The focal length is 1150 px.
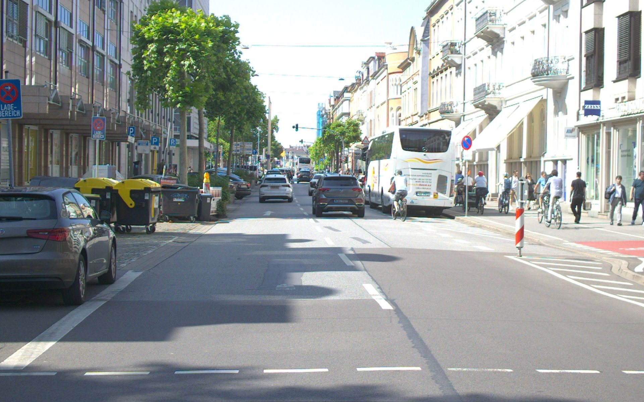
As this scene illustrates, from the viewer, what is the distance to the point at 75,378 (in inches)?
353

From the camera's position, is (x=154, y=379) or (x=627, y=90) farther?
(x=627, y=90)

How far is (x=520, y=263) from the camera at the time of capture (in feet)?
70.4

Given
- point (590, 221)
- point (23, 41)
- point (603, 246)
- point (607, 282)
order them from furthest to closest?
point (23, 41)
point (590, 221)
point (603, 246)
point (607, 282)

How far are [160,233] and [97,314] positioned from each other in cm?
1770

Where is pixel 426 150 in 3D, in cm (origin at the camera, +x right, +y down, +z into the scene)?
(403, -194, 4458)

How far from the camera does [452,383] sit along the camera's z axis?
863 centimetres

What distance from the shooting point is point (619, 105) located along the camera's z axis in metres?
42.5

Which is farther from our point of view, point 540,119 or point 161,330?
point 540,119

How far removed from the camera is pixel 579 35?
48.3 metres

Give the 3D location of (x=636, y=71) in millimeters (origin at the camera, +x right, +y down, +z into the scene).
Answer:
(10910, -4483, 39936)

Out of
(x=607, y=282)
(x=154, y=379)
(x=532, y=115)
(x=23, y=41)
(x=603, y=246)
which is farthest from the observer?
(x=532, y=115)

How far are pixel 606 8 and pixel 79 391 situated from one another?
38.3m

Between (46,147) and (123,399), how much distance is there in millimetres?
48775

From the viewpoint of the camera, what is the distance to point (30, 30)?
48274 mm

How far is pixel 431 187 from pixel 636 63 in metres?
9.22

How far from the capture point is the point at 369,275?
704 inches

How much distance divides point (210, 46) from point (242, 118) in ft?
106

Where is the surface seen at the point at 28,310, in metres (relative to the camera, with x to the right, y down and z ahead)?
(-3.38, 1.25, 13.23)

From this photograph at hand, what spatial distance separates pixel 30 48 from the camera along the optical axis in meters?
48.8

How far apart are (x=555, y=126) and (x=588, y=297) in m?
38.8

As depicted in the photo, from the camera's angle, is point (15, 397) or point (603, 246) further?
point (603, 246)

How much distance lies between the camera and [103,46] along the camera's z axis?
66.5 meters
